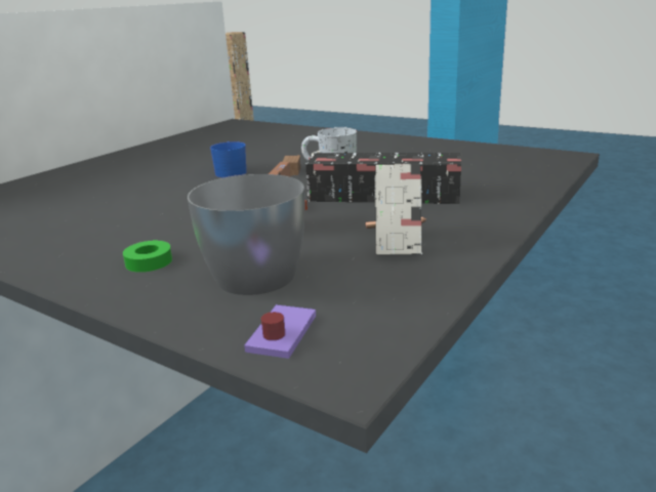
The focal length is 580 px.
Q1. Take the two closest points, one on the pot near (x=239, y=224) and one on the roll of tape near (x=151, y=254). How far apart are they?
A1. About 0.075 meters

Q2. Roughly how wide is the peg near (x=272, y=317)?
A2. About 0.024 meters

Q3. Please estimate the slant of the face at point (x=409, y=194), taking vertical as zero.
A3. About 24°

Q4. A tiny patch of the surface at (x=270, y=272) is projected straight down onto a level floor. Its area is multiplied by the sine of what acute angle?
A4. About 15°

